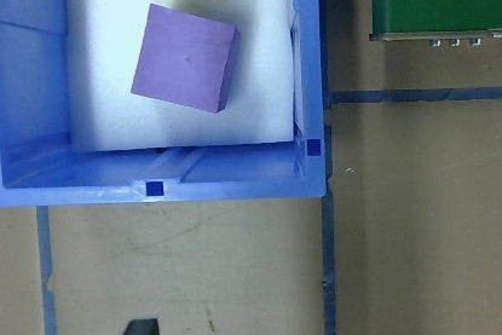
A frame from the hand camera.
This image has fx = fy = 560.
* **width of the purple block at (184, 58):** 2.3in
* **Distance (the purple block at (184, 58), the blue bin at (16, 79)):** 4.1in
